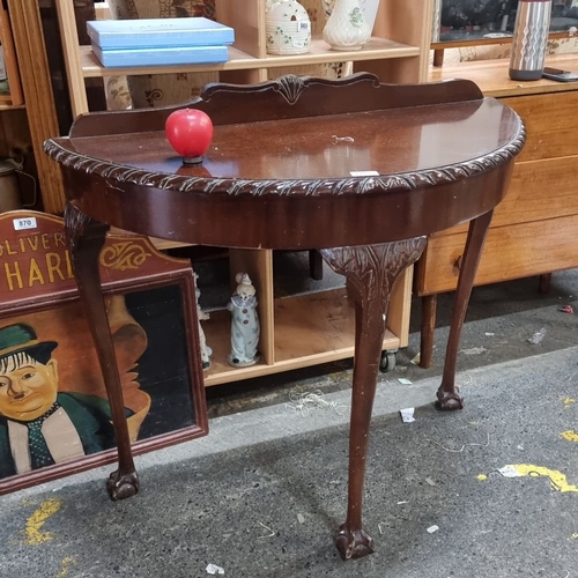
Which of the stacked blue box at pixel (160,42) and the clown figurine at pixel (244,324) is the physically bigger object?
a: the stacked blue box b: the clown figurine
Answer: a
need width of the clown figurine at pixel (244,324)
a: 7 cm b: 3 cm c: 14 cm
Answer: a
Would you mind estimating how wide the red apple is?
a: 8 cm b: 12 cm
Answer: a
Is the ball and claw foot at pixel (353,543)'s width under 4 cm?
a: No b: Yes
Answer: a
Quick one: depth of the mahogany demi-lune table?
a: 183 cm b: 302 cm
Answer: a
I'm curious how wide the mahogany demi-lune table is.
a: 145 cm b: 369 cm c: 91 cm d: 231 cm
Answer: c
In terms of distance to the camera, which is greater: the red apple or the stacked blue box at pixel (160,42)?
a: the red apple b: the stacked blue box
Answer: b
